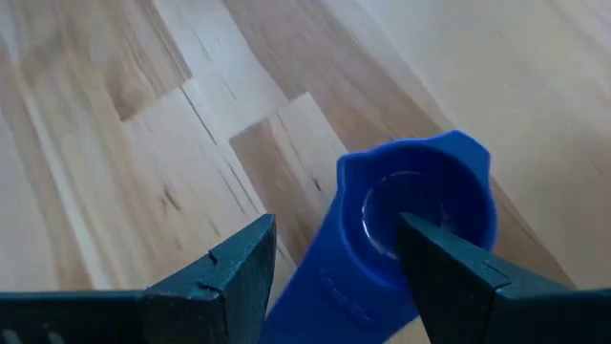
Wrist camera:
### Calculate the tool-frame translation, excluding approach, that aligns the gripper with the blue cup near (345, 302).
That's 0.1cm to the right and 2.2cm down.

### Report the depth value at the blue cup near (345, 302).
10.5cm or so.

